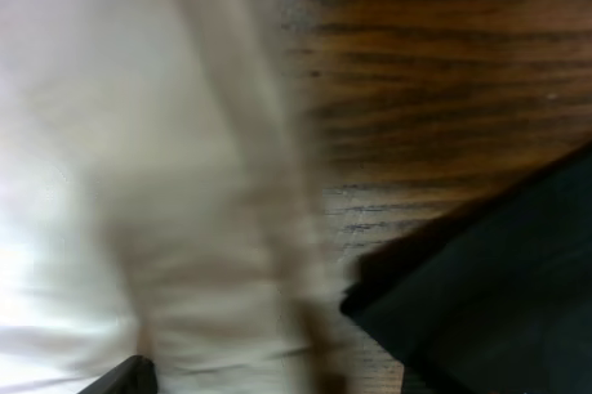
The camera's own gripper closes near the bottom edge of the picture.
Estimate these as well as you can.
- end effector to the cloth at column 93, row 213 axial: 0.4 inches
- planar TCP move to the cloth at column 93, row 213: 1.5 inches left; 1.4 inches up
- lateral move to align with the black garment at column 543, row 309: 2.2 inches right
